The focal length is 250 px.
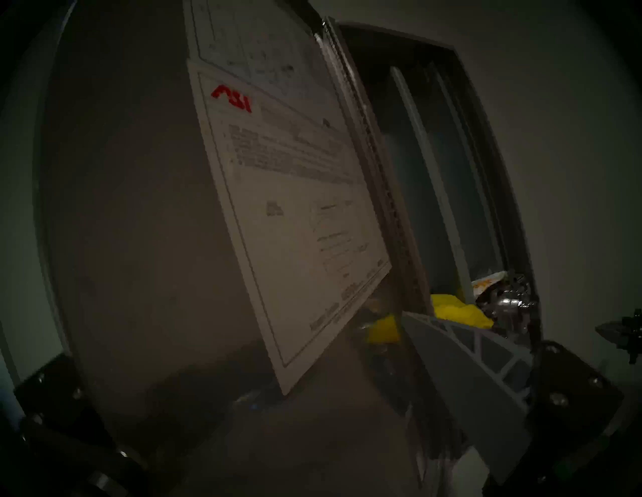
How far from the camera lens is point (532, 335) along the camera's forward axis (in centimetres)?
40.3

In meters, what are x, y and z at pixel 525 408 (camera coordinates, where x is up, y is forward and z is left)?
(-0.039, 0.048, -0.050)

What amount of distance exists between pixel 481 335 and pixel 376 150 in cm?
26.0

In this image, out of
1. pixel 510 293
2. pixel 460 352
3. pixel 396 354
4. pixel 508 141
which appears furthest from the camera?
pixel 508 141

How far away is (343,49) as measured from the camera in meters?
0.280

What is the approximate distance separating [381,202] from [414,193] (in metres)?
0.134

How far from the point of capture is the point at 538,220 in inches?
20.99

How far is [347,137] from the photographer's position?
289 millimetres

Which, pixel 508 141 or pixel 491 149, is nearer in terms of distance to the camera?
pixel 491 149

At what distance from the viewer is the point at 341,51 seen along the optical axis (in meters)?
0.281

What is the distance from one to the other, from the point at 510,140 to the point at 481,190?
0.908 ft

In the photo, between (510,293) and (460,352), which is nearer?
(460,352)

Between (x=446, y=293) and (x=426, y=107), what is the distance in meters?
0.355

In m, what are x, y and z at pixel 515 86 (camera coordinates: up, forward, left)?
(0.420, 0.504, -0.500)

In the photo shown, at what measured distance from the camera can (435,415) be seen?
0.973ft

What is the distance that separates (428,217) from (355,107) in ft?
0.662

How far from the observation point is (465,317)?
1.007 ft

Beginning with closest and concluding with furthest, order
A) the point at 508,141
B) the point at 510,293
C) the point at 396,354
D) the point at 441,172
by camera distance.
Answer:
the point at 396,354 → the point at 510,293 → the point at 441,172 → the point at 508,141

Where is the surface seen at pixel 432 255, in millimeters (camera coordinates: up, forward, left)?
(-11, 392, -185)

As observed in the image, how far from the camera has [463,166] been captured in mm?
414

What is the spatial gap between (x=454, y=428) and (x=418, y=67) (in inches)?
24.21

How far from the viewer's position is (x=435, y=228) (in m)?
0.371

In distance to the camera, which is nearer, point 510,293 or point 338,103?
point 338,103
